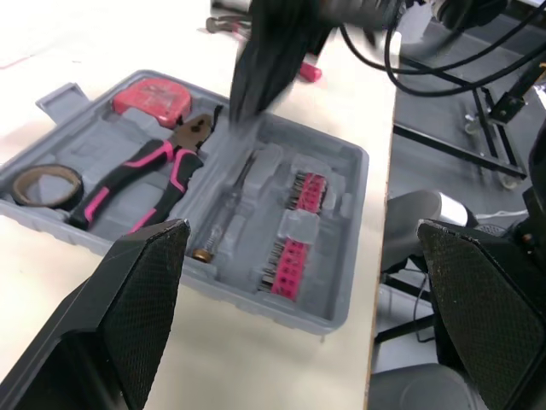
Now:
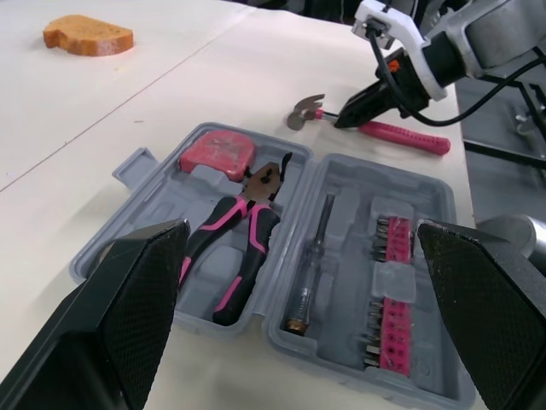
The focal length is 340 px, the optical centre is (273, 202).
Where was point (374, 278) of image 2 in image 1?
[281, 222]
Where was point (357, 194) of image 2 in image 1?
[282, 151]
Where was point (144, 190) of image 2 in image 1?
[71, 125]
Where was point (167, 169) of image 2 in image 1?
[98, 108]
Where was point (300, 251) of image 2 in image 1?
[217, 193]
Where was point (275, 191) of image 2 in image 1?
[203, 140]
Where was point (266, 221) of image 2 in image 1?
[189, 165]
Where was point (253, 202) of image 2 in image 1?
[180, 147]
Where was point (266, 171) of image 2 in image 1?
[198, 121]
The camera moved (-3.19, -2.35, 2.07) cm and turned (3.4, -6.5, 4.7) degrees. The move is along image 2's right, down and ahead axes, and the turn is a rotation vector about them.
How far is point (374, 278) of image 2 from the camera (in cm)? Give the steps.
Same point in image 1: (281, 222)
Lens distortion: small
Without the rotation = (281, 222) rotated by (-3.4, 6.5, -4.7) degrees = (322, 240)
Shift in x = 322 − 374 = -52 px
Pixels from centre = 322 − 273 = 49 px
Depth = (focal length × move right − pixels from centre × move ahead) ÷ shift = (340 × (-3.19) − 49 × 2.07) ÷ (-52) = (-1084.6 − 101.43) ÷ (-52) = -1186.03 ÷ (-52) = 22.8 cm
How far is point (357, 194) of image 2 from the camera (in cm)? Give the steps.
Same point in image 1: (282, 151)
Lens distortion: small
Without the rotation = (282, 151) rotated by (-3.4, 6.5, -4.7) degrees = (317, 169)
Shift in x = 317 − 357 = -40 px
Pixels from centre = 317 − 273 = 44 px
Depth = (focal length × move right − pixels from centre × move ahead) ÷ shift = (340 × (-3.19) − 44 × 2.07) ÷ (-40) = (-1084.6 − 91.08) ÷ (-40) = -1175.68 ÷ (-40) = 29.4 cm
